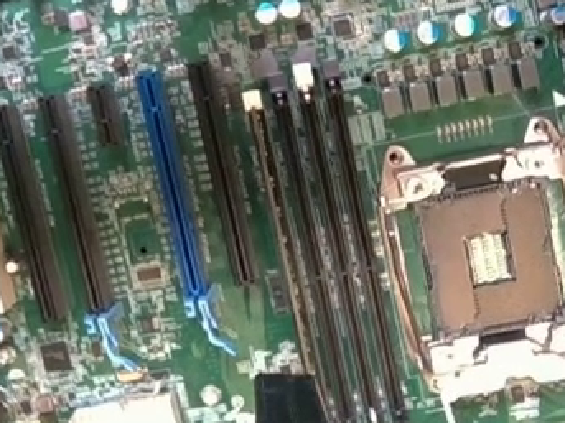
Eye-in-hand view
**Question:** Estimate the real-world distance between the point at [162, 28] and the point at [196, 127].
**Answer:** 4.2 centimeters

**Question:** What's the z-distance of the point at [196, 127] from the camera?
**Answer:** 25.7 centimeters

**Question:** I want to know how far the point at [294, 157] is from the point at [322, 377].
**Answer:** 9.1 centimeters

**Question:** Camera-to-point at [287, 92] range?
**Answer:** 23.9 centimeters

**Question:** Report the point-to-point distance between the point at [287, 92] and the point at [4, 353].
**Answer:** 16.2 centimeters

**Question:** Does the point at [294, 157] sit beyond the 50 centimeters mark from the camera?
**Answer:** no

**Question:** how far away is the point at [162, 28] from the camera in this shot
**Answer:** 25.0 centimeters

**Question:** Find the distance between the point at [4, 353] and the camera.
**Answer:** 27.3 centimeters

